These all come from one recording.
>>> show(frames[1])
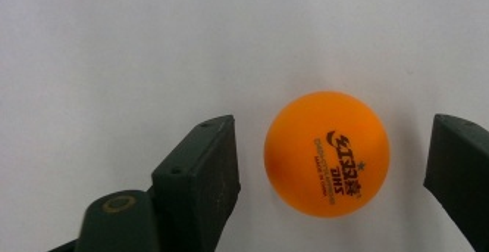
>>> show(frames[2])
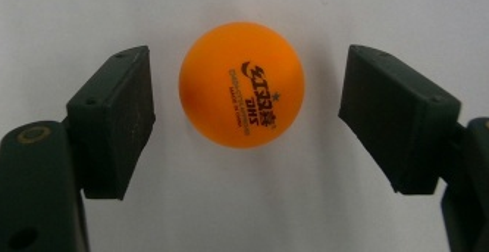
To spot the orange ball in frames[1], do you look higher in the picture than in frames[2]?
No
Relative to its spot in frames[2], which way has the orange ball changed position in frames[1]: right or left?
Right
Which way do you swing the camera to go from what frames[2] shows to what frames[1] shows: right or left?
Left
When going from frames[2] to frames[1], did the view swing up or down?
Up
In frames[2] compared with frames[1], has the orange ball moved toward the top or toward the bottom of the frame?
Toward the top
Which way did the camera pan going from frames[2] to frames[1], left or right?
Left
